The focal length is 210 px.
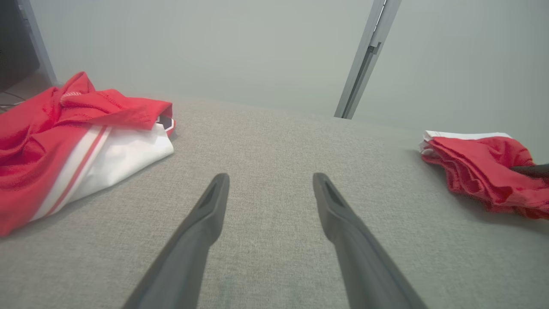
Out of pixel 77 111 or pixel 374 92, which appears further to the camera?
pixel 374 92

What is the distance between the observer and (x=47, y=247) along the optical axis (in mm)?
145

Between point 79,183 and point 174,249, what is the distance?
0.165 m

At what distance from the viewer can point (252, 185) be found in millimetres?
224

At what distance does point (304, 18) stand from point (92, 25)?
58.6 centimetres

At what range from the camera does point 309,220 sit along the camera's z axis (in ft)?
0.659

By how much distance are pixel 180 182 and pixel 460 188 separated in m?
0.332

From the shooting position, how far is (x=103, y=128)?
19.2cm

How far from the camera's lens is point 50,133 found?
161 mm

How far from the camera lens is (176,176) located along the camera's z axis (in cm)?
21.6

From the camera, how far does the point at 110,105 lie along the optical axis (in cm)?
21.1

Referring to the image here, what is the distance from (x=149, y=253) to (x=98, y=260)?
0.033m

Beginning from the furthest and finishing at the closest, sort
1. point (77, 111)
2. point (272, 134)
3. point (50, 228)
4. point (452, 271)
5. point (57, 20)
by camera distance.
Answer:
point (57, 20) → point (272, 134) → point (77, 111) → point (452, 271) → point (50, 228)

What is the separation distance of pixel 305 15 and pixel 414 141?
0.435m

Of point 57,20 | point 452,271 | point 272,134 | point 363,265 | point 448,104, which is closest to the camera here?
point 363,265

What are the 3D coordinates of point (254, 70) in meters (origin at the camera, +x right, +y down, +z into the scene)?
(-0.064, -0.287, 0.638)

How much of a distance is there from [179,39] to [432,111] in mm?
844

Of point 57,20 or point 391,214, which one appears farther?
point 57,20

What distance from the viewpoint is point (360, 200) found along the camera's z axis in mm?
234

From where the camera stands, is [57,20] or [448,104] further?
[448,104]

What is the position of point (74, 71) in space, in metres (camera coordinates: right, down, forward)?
(-0.629, -0.291, 0.622)

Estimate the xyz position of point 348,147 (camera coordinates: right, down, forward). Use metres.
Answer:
(0.110, -0.027, 0.323)

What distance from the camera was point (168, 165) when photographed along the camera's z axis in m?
0.226
